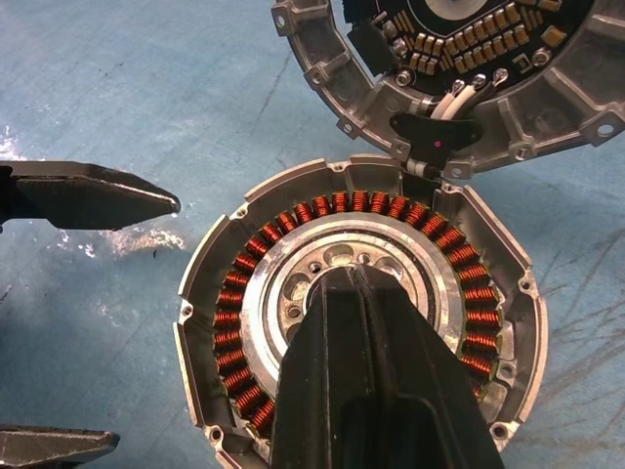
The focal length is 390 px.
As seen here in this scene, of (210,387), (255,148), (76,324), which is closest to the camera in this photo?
(210,387)

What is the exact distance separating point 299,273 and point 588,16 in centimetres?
8.7

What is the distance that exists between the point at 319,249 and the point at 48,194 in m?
0.098

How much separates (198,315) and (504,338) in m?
0.084

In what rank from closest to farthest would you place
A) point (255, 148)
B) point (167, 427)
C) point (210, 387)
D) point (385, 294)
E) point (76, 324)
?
point (385, 294) → point (210, 387) → point (167, 427) → point (76, 324) → point (255, 148)

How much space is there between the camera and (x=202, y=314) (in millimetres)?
114

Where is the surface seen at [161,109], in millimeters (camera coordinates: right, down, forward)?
(-80, -69, 208)

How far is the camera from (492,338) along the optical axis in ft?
0.319

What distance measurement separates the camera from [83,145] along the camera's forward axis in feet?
0.678

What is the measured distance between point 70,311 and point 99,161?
0.081m

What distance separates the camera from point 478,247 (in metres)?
0.110

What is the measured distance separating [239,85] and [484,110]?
0.147 meters

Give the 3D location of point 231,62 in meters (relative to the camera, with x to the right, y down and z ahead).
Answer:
(-0.044, -0.099, 0.217)

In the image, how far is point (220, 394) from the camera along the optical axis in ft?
0.347

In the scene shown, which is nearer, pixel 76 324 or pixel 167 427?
pixel 167 427

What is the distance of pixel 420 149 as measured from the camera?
0.355 ft

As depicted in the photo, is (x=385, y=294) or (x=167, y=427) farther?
(x=167, y=427)

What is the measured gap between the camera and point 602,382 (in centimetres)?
10.9

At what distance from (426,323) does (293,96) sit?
6.02 inches

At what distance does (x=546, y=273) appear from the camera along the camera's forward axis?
12.6 cm

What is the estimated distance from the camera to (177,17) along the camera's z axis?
25.1 centimetres

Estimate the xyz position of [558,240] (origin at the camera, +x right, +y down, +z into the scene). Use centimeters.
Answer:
(8.4, 0.1, 12.9)
